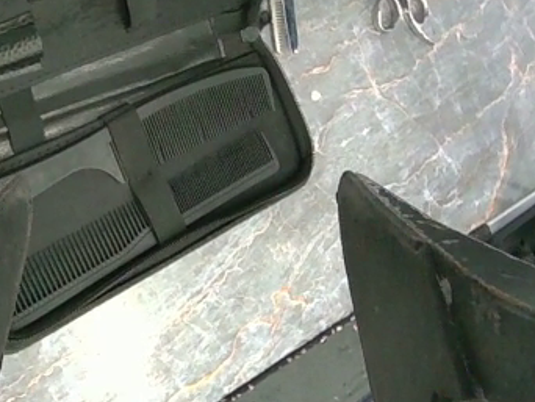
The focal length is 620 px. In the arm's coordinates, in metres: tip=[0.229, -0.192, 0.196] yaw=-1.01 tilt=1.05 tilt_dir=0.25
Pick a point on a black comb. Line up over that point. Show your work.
Black comb: pixel (201, 116)
Going straight down, the gripper lands at: (14, 181)
Gap right in the picture ~ 0.104 m
Gap up in the picture ~ 0.038 m
Picture right, in the arm's axes = (cos(yaw), sin(yaw)) = (cos(-1.01), sin(-1.01)) = (0.532, -0.847)
Picture up, in the arm's axes = (-sin(yaw), cos(yaw)) = (0.847, 0.532)
Move = gap right * picture right + gap up * picture up = 0.104 * (0.532, -0.847) + 0.038 * (0.847, 0.532) = (0.088, -0.068) m
New position = tip + move = (0.229, -0.192) + (0.088, -0.068) = (0.317, -0.260) m
Length of the move = sqrt(0.088**2 + (-0.068)**2) = 0.111 m
Lined up before the move (within 0.02 m)? 0.111 >= 0.02, so no
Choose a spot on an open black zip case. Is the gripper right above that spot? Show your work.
Open black zip case: pixel (74, 35)
Going straight down, the gripper lands at: (14, 181)
Gap right in the picture ~ 0.024 m
Gap up in the picture ~ 0.074 m
Picture right, in the arm's axes = (cos(yaw), sin(yaw)) = (cos(-1.01), sin(-1.01)) = (0.532, -0.847)
Picture up, in the arm's axes = (-sin(yaw), cos(yaw)) = (0.847, 0.532)
Move = gap right * picture right + gap up * picture up = 0.024 * (0.532, -0.847) + 0.074 * (0.847, 0.532) = (0.075, 0.019) m
New position = tip + move = (0.229, -0.192) + (0.075, 0.019) = (0.304, -0.173) m
Length of the move = sqrt(0.075**2 + 0.019**2) = 0.077 m
Lined up (within 0.02 m)? 0.077 >= 0.02, so no
